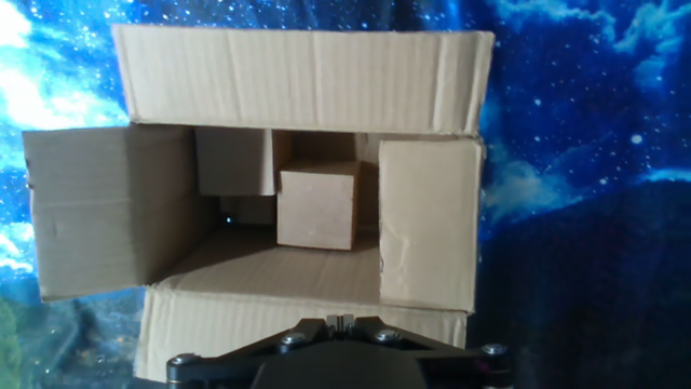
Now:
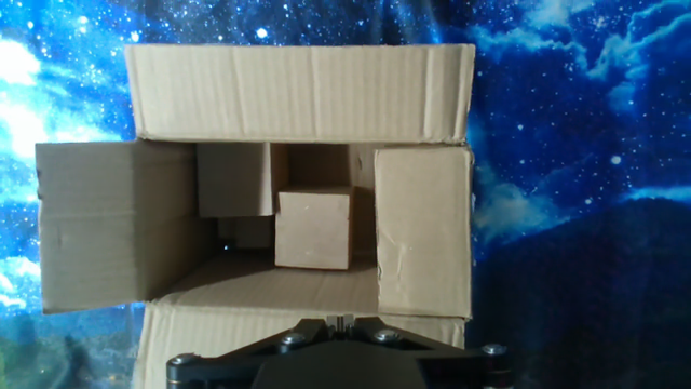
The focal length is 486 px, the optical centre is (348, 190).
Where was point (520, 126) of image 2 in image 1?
[538, 102]
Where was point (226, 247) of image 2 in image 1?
[228, 220]
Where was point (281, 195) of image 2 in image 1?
[283, 174]
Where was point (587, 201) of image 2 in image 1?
[602, 181]
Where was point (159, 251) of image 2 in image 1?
[158, 234]
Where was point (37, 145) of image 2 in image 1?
[24, 133]
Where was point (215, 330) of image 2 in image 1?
[216, 317]
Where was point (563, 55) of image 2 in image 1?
[589, 26]
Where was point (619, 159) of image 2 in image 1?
[640, 138]
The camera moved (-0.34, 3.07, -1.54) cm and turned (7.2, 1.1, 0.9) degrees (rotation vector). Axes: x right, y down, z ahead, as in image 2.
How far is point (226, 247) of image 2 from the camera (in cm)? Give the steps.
In image 1: (228, 220)
Lens distortion: small
Corrected for the turn = (228, 220) rotated by (-7.2, -1.1, -0.9) degrees = (217, 284)
Disparity in y = 284 - 247 = 37 px
Pixels from centre = 284 - 190 = 94 px
Depth = (focal length * move down - pixels from centre * move ahead) / disparity = (486 * 3.07 - 94 * (-1.54)) / 37 = (1492.02 - (-144.76)) / 37 = 1636.78 / 37 = 44.2 cm
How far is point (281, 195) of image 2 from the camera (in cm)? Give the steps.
In image 1: (283, 174)
Lens distortion: small
Corrected for the turn = (283, 174) rotated by (-7.2, -1.1, -0.9) degrees = (273, 236)
Disparity in y = 236 - 195 = 41 px
Pixels from centre = 236 - 190 = 46 px
Depth = (focal length * move down - pixels from centre * move ahead) / disparity = (486 * 3.07 - 46 * (-1.54)) / 41 = (1492.02 - (-70.84)) / 41 = 1562.86 / 41 = 38.1 cm
